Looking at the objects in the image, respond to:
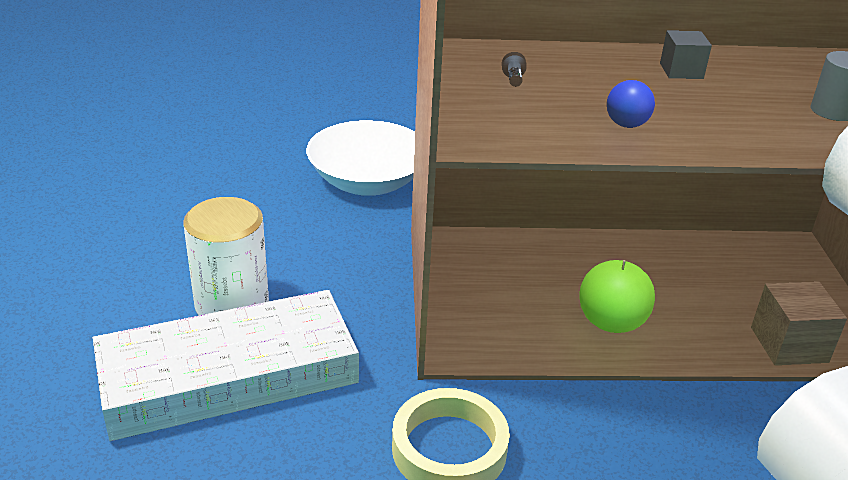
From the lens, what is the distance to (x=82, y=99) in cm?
127.8

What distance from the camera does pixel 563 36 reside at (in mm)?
918

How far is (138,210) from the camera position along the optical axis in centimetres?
105.8

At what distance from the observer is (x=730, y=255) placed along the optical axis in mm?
1025

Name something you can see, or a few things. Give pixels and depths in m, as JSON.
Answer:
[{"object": "cube", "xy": [685, 54], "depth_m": 0.845}, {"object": "ball", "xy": [630, 103], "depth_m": 0.747}]

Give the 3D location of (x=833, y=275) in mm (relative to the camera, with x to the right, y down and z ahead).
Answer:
(451, 39, 1002)

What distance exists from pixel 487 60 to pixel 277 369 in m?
0.352

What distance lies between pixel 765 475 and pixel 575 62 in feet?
1.355

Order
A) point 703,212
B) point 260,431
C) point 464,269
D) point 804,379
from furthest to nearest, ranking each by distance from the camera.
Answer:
point 703,212
point 464,269
point 804,379
point 260,431

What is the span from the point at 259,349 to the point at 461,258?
0.897 ft

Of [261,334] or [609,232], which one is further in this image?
[609,232]

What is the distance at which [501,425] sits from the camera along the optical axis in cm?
77.4

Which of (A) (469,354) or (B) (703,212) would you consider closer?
(A) (469,354)

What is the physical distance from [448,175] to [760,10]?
361 mm

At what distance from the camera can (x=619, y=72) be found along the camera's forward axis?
86.5 cm

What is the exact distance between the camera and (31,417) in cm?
79.1

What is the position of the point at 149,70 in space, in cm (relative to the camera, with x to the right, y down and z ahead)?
(-41.2, -25.4, 136.3)

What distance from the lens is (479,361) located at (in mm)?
865
